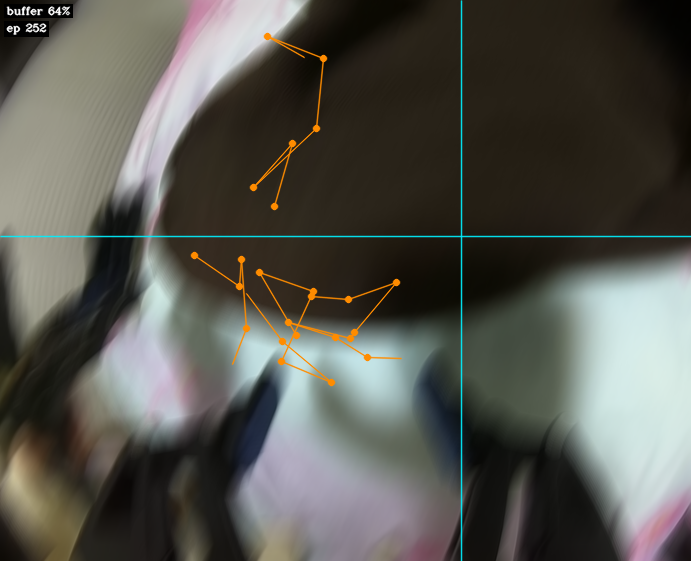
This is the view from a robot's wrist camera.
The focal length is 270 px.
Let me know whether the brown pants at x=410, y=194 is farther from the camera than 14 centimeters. No.
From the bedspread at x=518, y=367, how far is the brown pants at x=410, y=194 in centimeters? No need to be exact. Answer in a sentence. It comes to 9 centimeters.
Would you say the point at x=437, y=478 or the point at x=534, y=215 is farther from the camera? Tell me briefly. Looks like the point at x=437, y=478.
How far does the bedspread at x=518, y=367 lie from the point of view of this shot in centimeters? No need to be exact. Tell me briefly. About 10 centimeters from the camera.
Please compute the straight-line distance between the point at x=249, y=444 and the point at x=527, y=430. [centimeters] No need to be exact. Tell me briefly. roughly 12 centimeters
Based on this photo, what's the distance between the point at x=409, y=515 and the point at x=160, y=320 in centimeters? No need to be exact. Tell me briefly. Approximately 35 centimeters.
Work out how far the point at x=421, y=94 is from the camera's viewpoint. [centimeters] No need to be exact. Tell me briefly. Maybe 9 centimeters.
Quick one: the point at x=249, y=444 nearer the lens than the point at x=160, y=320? Yes.
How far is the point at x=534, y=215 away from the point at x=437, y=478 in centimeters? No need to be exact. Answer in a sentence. My estimate is 13 centimeters.
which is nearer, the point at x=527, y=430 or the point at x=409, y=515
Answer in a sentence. The closer one is the point at x=527, y=430.
